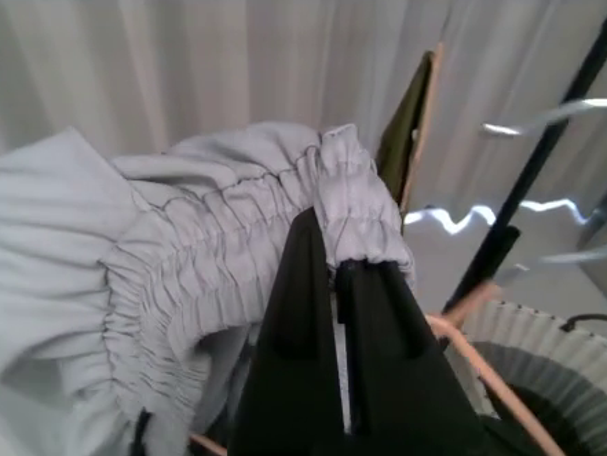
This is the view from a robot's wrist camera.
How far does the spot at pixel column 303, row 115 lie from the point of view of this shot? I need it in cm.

It's roughly 133.1 cm from the lens.

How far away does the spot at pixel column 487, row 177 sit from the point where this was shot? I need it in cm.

It's 169.2 cm away.

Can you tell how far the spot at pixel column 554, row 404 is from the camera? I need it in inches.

About 44.1 in.

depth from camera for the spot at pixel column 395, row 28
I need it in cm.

115.2 cm.

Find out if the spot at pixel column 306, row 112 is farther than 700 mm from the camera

Yes

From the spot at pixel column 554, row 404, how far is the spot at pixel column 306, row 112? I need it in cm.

Just about 102.0 cm.

